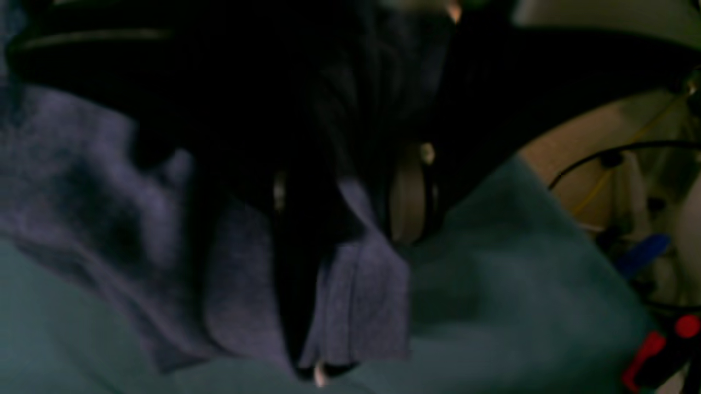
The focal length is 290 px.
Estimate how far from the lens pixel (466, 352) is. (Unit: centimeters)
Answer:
Maybe 20.4 cm.
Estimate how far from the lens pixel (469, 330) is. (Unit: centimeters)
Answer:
Maybe 20.3 cm.
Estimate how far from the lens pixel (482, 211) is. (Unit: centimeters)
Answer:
Maybe 20.1 cm.
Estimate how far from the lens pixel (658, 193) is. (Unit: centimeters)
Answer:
Maybe 141.9 cm.
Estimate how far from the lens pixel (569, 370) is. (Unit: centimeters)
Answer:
Maybe 23.7 cm.
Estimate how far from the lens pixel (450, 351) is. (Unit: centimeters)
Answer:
Maybe 20.0 cm.
